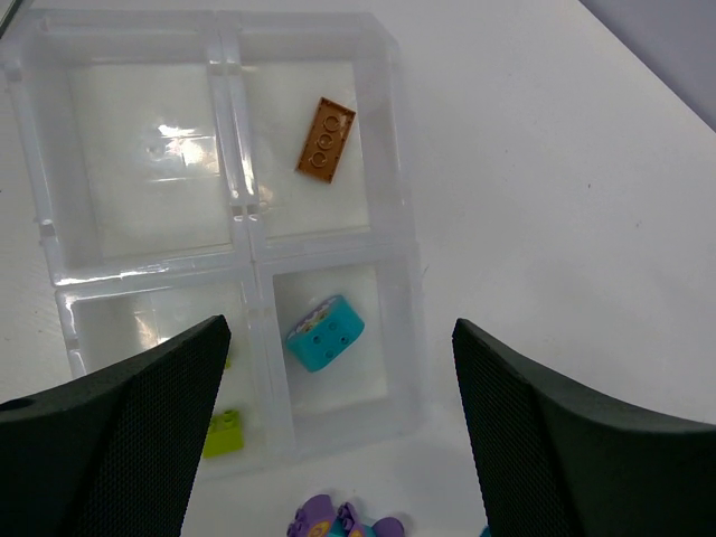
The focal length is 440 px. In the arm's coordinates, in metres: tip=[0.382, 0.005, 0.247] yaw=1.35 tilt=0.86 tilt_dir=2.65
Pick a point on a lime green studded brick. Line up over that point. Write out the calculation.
Lime green studded brick: at (225, 439)
Where the gripper would land: (271, 273)
Error right in the picture ≈ -0.039 m
Error up in the picture ≈ -0.131 m
Picture right, in the arm's axes = (cos(yaw), sin(yaw)) = (cos(1.35), sin(1.35)) = (0.219, 0.976)
Picture up, in the arm's axes = (-sin(yaw), cos(yaw)) = (-0.976, 0.219)
Move = error right × picture right + error up × picture up = -0.039 × (0.219, 0.976) + (-0.131) × (-0.976, 0.219) = (0.119, -0.067) m
Target = tip + move = (0.382, 0.005) + (0.119, -0.067) = (0.501, -0.062) m
Distance to move = √(0.119² + (-0.067)²) = 0.137 m
Lined up already (within 0.02 m)? 0.137 ≥ 0.02, so no
